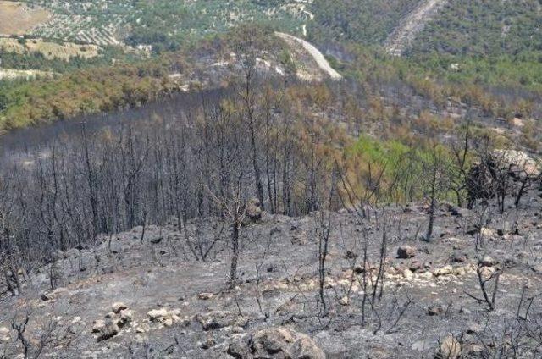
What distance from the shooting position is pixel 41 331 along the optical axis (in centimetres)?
1708

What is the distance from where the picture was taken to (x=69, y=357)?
15250 mm

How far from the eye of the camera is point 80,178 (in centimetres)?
4234

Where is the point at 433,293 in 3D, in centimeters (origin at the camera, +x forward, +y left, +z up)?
(1717, -464, -326)

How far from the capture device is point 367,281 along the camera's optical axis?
1819 cm

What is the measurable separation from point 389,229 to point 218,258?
6944 millimetres

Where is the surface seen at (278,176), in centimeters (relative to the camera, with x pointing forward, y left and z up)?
(3972, -48, 20)

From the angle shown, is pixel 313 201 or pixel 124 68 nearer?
pixel 313 201

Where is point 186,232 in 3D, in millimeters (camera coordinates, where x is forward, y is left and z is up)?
(25828, 3626, -2278)

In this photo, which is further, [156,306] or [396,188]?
[396,188]

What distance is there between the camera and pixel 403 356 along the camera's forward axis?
13.9 metres

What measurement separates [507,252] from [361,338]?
25.7 feet

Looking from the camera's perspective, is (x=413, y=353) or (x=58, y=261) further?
(x=58, y=261)

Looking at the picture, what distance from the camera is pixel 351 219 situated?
90.8ft

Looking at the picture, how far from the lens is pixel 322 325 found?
15594mm

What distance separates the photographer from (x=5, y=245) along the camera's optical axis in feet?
88.7

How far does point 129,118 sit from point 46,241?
22005 millimetres

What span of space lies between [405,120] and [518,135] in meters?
11.8

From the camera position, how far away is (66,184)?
3688 cm

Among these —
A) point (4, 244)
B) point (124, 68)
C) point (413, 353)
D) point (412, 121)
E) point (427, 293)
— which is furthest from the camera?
point (124, 68)

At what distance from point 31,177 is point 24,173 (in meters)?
1.52

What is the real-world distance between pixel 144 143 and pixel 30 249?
14.0 metres

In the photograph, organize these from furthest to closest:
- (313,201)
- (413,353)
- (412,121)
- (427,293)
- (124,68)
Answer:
(124,68)
(412,121)
(313,201)
(427,293)
(413,353)
